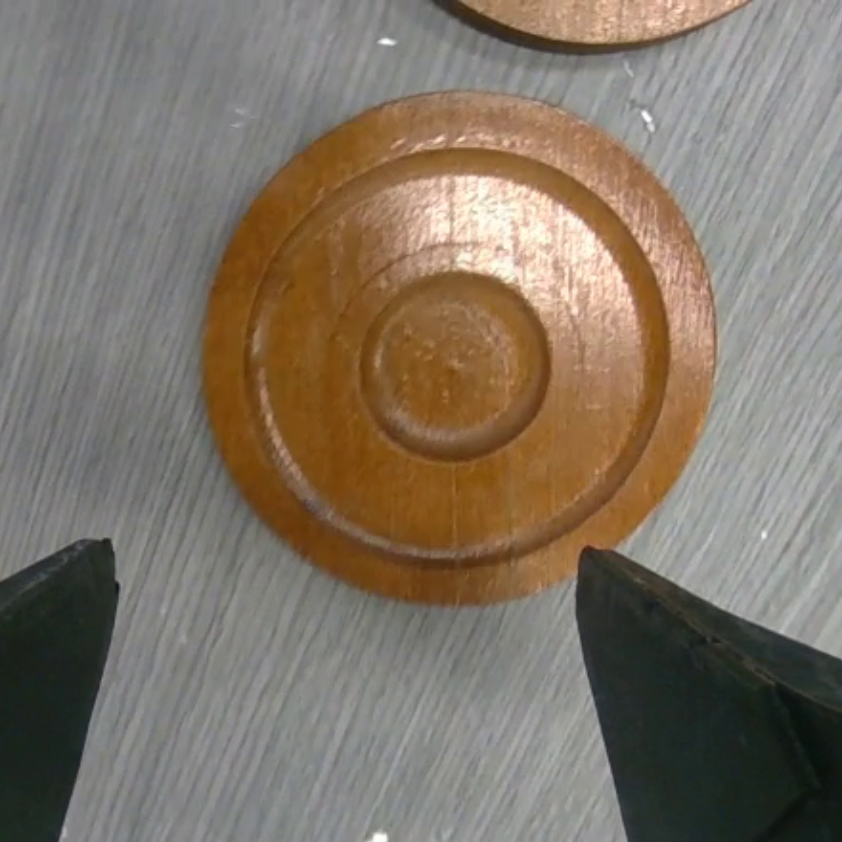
Query: whats the distance to the ringed coaster at column 462, row 314 from the gripper fingers
Reply in plain English.
Result: The fingertips are 0.063 meters from the ringed coaster at column 462, row 314.
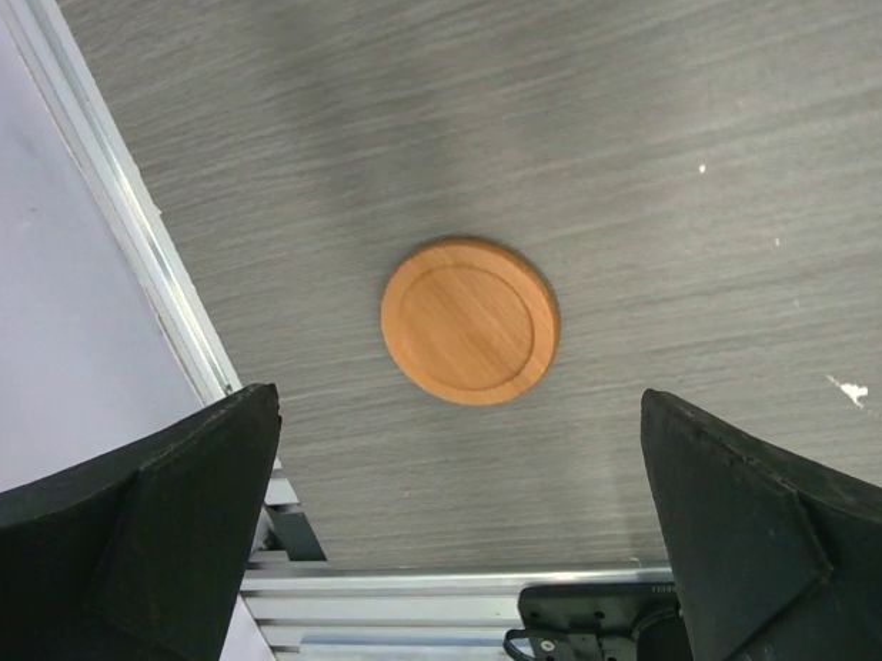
Query: whats the distance to the ringed coaster at column 470, row 321 from the gripper fingers
Reply in plain English.
Result: The fingertips are 0.157 meters from the ringed coaster at column 470, row 321.
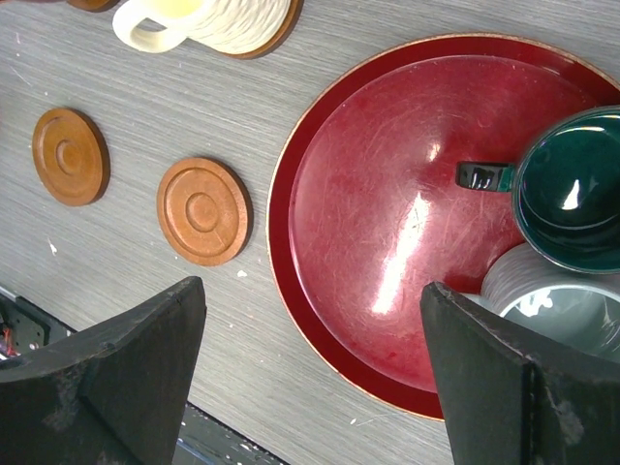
Query: whats the distance to the red tray at column 378, row 230 from the gripper fingers
Reply in plain English.
Result: The fingertips are 0.219 meters from the red tray at column 378, row 230.
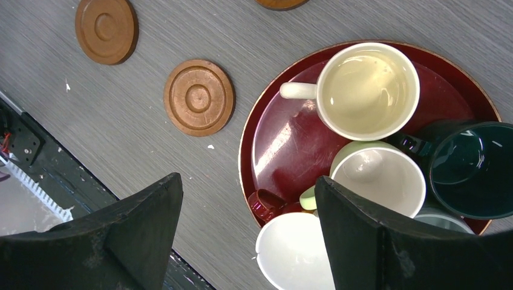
Query: whats the distance to the glossy red tray at column 291, row 145 from the gripper fingers
Reply in plain English.
Result: The fingertips are 0.218 meters from the glossy red tray at column 291, row 145.
